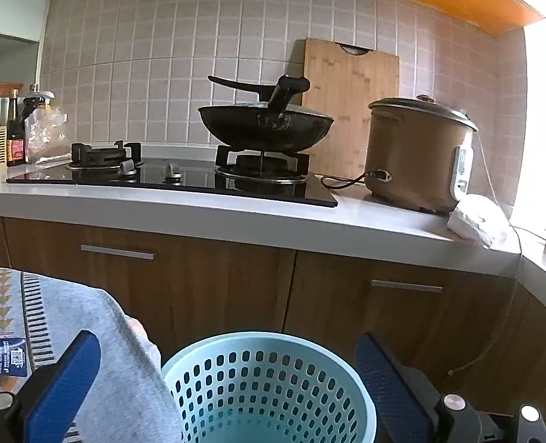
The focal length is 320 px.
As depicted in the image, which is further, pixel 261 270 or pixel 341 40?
pixel 341 40

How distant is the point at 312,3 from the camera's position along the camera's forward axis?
0.862 meters

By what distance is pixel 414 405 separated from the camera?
7.1 cm

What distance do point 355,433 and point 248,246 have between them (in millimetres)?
310

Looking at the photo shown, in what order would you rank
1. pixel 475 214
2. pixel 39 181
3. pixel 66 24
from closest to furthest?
pixel 475 214 → pixel 39 181 → pixel 66 24

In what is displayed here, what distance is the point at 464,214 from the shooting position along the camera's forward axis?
0.463 meters

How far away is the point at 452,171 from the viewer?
23.23 inches

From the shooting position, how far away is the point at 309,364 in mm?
426

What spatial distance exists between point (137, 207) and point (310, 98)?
2.189 ft

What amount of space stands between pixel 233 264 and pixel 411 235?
28.4 centimetres

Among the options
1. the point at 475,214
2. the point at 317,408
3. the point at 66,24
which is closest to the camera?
the point at 317,408

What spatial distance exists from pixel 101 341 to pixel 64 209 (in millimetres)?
284

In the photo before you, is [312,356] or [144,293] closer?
[312,356]

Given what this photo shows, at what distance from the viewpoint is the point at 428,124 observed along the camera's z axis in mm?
580

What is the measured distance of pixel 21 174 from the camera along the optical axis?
23.05 inches

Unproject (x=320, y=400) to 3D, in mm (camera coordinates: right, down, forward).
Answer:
(78, 260, 408)

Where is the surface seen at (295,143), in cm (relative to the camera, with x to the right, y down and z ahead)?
(4.8, -16.1, 64.0)

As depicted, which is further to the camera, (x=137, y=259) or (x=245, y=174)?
(x=245, y=174)

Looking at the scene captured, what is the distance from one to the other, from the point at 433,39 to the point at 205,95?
834 millimetres

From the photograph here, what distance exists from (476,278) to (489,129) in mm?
783

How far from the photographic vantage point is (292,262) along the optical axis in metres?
0.492

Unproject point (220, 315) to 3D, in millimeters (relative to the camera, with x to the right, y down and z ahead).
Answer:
(-89, 164, 526)

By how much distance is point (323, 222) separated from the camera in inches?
17.99
